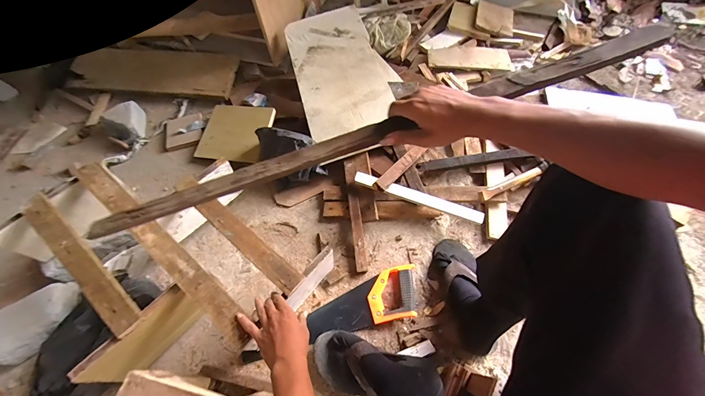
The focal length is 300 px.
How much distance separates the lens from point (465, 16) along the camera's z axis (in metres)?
1.152

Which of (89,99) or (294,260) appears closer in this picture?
(294,260)

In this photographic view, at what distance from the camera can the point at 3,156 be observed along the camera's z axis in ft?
3.296

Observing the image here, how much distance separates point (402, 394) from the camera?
1.773ft

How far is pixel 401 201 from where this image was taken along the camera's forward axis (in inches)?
32.02

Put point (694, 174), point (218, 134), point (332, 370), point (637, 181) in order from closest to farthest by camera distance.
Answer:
point (694, 174), point (637, 181), point (332, 370), point (218, 134)

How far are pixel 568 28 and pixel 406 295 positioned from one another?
1.171m

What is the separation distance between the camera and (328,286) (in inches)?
29.42

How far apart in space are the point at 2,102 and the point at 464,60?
1.712m

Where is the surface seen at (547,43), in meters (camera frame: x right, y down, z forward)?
(0.732, -0.579, 1.136)

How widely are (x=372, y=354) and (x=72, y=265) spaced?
1.954 feet

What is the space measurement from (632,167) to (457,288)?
47.1 cm

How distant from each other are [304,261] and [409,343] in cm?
31.7

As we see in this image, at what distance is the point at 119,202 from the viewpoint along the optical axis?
2.129 feet

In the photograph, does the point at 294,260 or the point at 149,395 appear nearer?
the point at 149,395

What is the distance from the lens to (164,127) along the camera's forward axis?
1.031 m

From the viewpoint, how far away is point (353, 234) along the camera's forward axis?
30.82 inches

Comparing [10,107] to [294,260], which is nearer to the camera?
[294,260]

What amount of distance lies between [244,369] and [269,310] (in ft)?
0.723

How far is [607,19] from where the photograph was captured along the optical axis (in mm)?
1169

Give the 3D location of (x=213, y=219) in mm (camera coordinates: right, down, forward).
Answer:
(-298, 45, 649)

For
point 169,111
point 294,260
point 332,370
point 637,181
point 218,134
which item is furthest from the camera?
point 169,111

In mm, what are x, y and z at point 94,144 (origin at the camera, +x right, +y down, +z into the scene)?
(-871, -183, 1026)
